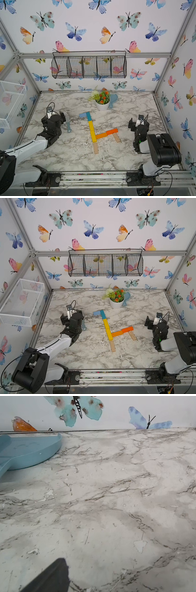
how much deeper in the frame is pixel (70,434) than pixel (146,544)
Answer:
Roughly 9.0 inches
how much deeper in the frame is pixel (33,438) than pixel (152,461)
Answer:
Roughly 4.1 inches
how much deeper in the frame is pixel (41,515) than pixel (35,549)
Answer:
Roughly 1.4 inches
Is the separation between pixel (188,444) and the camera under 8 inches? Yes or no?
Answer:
No
